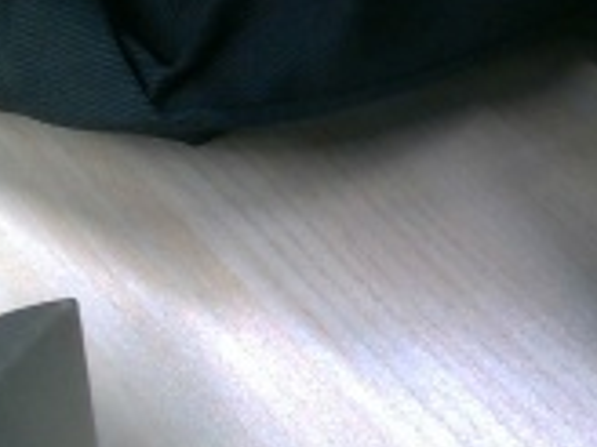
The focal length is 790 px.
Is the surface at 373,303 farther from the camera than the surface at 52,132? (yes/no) no
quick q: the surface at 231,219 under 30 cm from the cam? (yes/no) yes
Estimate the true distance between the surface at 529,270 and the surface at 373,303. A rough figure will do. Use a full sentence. Measured in 3D, the distance from the surface at 529,270 to the surface at 373,303 is 2 cm.
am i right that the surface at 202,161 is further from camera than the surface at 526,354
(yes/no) yes
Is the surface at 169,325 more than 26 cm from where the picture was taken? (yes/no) no
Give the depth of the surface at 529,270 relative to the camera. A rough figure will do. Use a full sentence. Relative to the camera, the surface at 529,270 sits at a depth of 11 cm.
